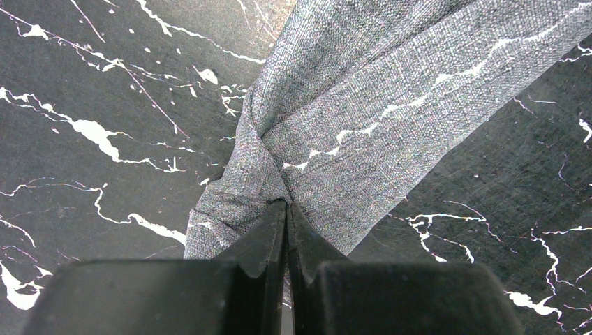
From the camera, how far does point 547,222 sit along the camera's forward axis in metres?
0.159

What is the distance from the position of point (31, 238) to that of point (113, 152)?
82mm

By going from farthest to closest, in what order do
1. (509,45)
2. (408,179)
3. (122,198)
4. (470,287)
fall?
(122,198), (408,179), (509,45), (470,287)

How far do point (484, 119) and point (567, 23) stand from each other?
0.130 ft

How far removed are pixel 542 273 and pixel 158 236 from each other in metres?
0.220

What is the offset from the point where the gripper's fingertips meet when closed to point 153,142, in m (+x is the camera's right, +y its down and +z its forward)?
(-0.068, -0.032, 0.006)

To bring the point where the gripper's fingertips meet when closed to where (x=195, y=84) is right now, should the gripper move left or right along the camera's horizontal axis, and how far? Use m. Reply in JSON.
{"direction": "left", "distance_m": 0.043}

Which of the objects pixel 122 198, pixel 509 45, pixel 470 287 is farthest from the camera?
pixel 122 198

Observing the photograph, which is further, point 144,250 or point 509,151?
point 144,250

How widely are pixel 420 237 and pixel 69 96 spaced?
0.198m

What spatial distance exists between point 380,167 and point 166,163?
0.355 ft

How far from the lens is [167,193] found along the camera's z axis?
6.48 inches

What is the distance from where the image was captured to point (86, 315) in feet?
0.098

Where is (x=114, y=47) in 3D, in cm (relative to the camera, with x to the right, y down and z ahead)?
(-8.3, -5.8, 14.1)

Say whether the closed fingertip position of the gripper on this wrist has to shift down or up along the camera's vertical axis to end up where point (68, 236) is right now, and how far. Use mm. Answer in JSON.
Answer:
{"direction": "down", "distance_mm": 22}

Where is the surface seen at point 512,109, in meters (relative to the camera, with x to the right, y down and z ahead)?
(0.105, -0.029, 0.141)

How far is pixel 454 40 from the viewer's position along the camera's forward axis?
11.0cm

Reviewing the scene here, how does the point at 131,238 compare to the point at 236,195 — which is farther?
the point at 131,238

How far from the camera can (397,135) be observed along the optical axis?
0.130 m

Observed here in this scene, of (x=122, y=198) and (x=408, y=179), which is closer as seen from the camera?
(x=408, y=179)

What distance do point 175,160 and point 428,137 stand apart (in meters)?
0.123

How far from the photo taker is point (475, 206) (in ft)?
0.519

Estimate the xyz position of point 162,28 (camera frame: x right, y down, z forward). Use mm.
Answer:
(-59, -65, 137)

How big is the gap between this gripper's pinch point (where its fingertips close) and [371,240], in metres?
0.055

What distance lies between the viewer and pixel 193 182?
0.162 meters

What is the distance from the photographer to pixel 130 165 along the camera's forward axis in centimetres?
16.0

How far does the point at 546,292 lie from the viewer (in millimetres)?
174
